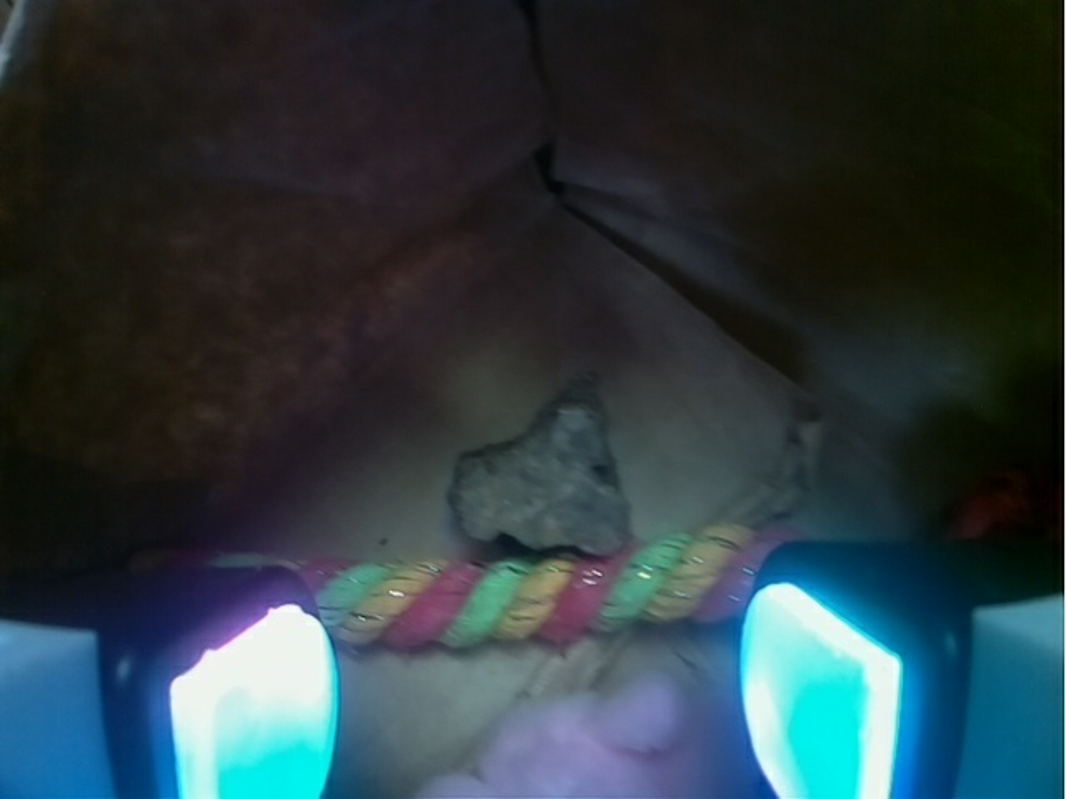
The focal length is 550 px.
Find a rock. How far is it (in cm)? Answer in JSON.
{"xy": [545, 473], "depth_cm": 10.5}
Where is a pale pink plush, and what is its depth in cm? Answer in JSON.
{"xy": [608, 739], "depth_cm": 9.0}
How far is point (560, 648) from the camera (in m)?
0.117
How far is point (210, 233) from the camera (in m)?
0.108
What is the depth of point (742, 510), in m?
0.123
